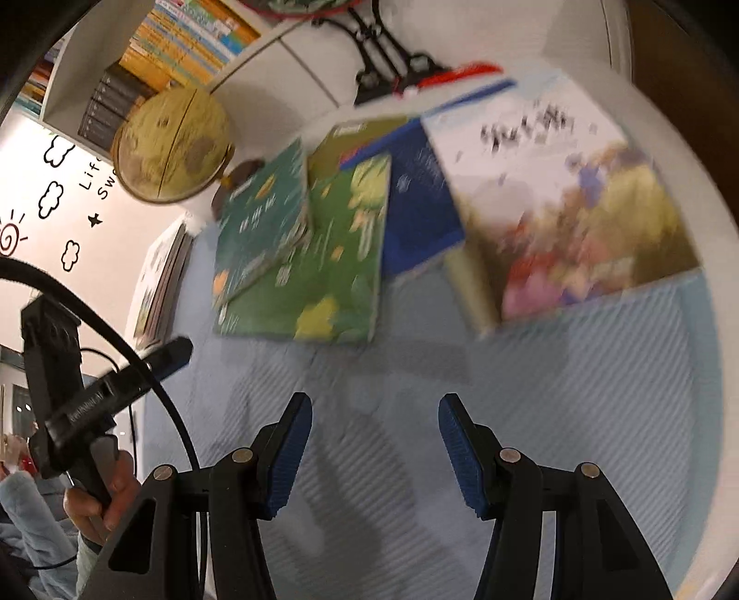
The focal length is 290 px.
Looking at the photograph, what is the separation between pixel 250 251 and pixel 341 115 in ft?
0.933

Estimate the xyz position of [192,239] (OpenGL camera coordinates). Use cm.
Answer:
(-36.3, 17.5, -47.4)

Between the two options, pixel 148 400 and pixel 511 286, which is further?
pixel 148 400

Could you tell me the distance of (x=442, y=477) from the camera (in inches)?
6.63

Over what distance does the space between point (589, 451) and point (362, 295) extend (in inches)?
8.03

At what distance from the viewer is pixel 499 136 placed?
0.655 feet

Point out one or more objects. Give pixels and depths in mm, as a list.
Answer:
- dark blue book (415, 207): 227 mm
- colourful painted cover (568, 213): 160 mm

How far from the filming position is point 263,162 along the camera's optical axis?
0.441 meters

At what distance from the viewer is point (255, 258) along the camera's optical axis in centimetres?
30.9

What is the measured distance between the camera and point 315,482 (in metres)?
0.211

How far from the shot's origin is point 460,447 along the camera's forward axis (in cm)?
8.6

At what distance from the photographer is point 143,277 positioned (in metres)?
0.678

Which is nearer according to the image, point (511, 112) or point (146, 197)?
point (511, 112)

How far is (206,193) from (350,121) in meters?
0.439

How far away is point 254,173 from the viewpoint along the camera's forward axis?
0.421 m

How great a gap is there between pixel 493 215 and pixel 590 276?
0.086m

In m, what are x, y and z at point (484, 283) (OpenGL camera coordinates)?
(0.078, 0.030, -0.186)
